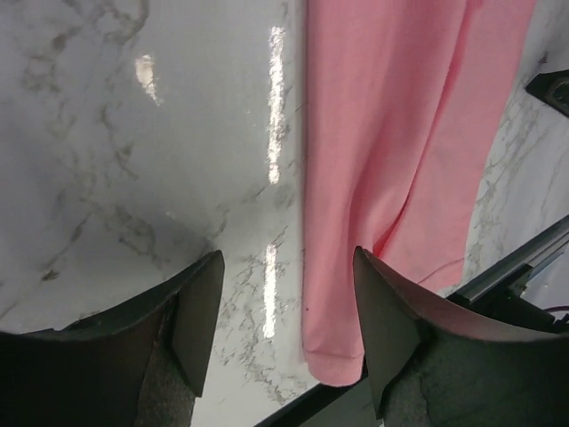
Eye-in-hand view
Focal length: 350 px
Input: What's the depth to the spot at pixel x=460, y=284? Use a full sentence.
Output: Looking through the camera, the spot at pixel x=460, y=284 is about 37.1cm away.
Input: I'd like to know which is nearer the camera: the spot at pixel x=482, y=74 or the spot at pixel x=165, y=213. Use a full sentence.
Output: Of the spot at pixel x=482, y=74 and the spot at pixel x=165, y=213, the lower depth value goes to the spot at pixel x=165, y=213.
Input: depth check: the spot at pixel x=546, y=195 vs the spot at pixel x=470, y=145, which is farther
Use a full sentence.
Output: Looking at the spot at pixel x=546, y=195 and the spot at pixel x=470, y=145, the one further back is the spot at pixel x=546, y=195.
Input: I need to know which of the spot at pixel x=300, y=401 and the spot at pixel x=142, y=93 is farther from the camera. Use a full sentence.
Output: From the camera's viewpoint, the farther of the spot at pixel x=300, y=401 and the spot at pixel x=142, y=93 is the spot at pixel x=300, y=401.
